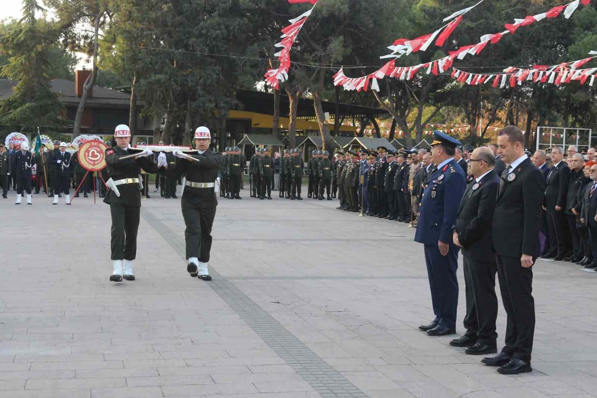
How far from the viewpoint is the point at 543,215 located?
13.2m

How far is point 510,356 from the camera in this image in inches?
221

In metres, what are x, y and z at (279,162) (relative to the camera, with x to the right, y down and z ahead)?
(-0.83, -1.56, 30.91)

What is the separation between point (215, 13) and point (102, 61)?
7.33 metres

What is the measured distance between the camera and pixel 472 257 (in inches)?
239

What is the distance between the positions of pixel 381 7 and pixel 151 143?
64.9 ft

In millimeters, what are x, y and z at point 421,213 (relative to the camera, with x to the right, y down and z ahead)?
(1199, 136, 6945)

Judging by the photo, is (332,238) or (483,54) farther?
(483,54)

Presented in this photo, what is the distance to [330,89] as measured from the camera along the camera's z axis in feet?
167

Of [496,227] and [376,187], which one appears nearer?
[496,227]

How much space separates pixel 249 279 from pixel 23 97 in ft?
129

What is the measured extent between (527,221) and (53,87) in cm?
5224

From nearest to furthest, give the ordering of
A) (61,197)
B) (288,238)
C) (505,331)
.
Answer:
(505,331) < (288,238) < (61,197)

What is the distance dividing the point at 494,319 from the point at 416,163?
11.5 metres

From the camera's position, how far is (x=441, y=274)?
675 centimetres

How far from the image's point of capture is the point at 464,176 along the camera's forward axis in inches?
263

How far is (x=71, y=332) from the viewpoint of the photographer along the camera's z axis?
639cm

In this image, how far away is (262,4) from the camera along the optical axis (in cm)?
4106

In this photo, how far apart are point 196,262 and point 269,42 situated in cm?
3464

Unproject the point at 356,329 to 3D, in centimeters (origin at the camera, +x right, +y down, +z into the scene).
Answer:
(55, 125, 682)

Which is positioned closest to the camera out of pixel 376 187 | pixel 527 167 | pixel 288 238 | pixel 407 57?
pixel 527 167

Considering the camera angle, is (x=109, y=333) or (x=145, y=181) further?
(x=145, y=181)

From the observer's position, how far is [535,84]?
45.4 metres
